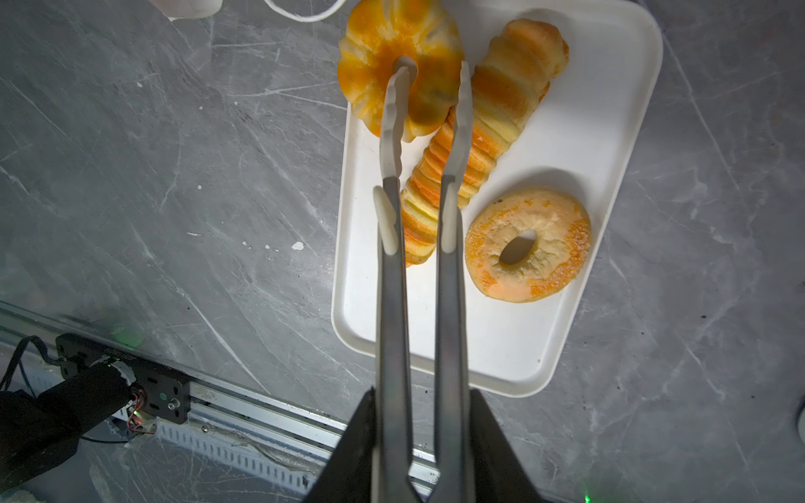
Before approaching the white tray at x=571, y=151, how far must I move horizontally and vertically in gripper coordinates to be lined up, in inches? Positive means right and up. [+5, +2]
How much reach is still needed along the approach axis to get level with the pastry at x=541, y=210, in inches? 5
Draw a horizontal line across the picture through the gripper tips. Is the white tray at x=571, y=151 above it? yes
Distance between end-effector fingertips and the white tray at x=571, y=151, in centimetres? 21
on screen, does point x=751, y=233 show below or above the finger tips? above
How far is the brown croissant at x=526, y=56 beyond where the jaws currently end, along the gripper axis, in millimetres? 159
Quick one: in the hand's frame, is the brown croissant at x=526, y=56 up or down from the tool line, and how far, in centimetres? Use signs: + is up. +11
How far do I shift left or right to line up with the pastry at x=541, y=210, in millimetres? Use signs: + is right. +89
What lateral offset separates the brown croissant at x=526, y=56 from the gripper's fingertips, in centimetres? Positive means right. +7
